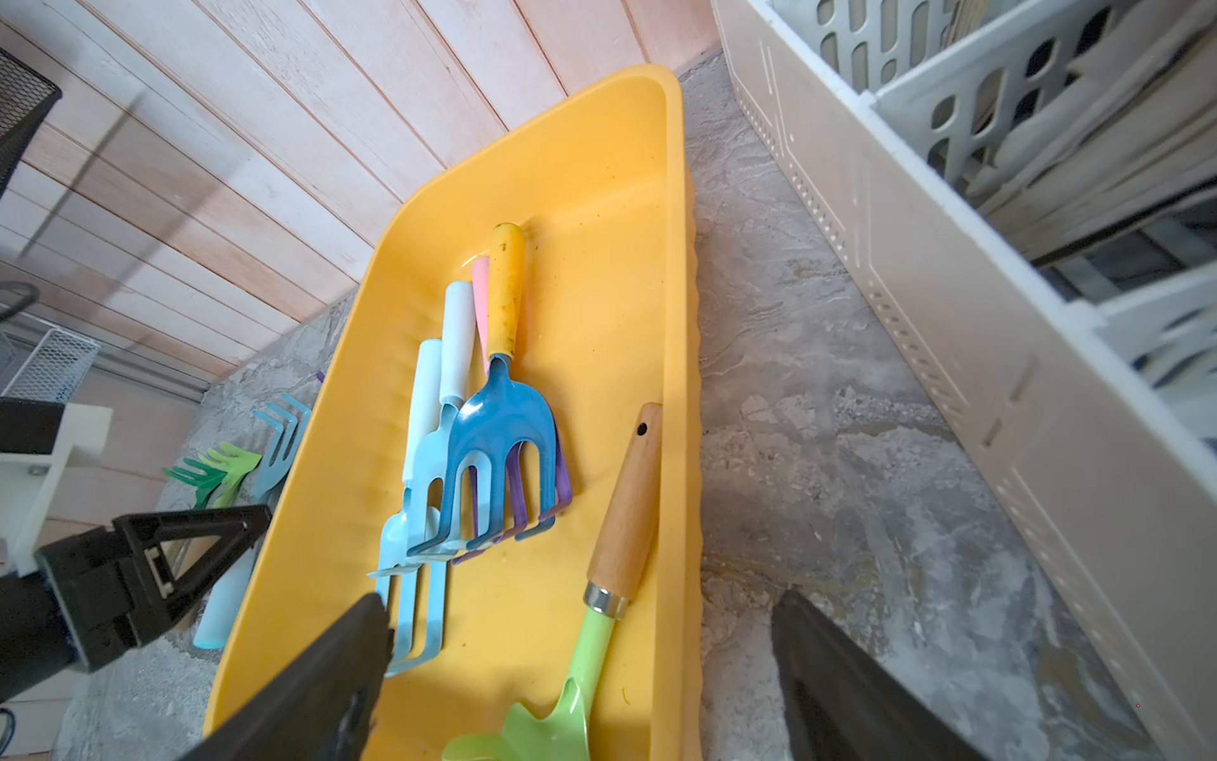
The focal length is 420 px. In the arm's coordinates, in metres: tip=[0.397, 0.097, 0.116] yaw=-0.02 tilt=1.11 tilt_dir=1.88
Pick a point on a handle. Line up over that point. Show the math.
Handle: pixel (504, 236)
Going straight down, the gripper lands at: (727, 636)
Error right in the picture ≈ -0.109 m
Error up in the picture ≈ 0.235 m
Picture right, in the arm's axes = (cos(yaw), sin(yaw)) = (cos(-0.02), sin(-0.02)) = (1.000, -0.020)
Picture up, in the arm's axes = (-sin(yaw), cos(yaw)) = (0.020, 1.000)
Move = error right × picture right + error up × picture up = -0.109 × (1.000, -0.020) + 0.235 × (0.020, 1.000) = (-0.104, 0.237) m
Goal = tip + move = (0.397, 0.097) + (-0.104, 0.237) = (0.293, 0.334) m
Length of the move = √((-0.104)² + 0.237²) = 0.259 m
Lined up already (within 0.02 m)? 0.259 ≥ 0.02, so no
